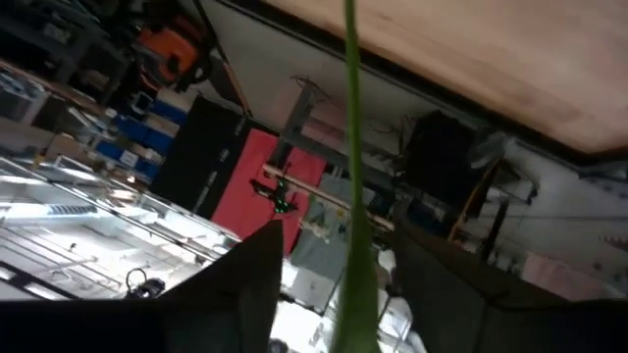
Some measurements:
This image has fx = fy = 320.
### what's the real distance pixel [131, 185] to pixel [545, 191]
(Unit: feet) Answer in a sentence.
distance from pixel [131, 185] to pixel [545, 191] is roughly 17.6 feet

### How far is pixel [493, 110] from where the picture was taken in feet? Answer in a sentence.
The camera is separated from pixel [493, 110] by 1.2 feet.

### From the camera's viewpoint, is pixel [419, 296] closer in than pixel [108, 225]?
Yes.

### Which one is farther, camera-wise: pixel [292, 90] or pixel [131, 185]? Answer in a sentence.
Checking pixel [292, 90] against pixel [131, 185], the farther from the camera turns out to be pixel [131, 185].

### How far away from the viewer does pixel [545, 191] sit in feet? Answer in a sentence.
The distance from the camera to pixel [545, 191] is 8.3 feet.

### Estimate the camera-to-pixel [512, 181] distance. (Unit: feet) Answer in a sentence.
In this image, the depth of pixel [512, 181] is roughly 8.5 feet.

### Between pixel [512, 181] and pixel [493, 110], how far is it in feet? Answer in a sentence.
Between pixel [493, 110] and pixel [512, 181], the distance is 8.6 feet.

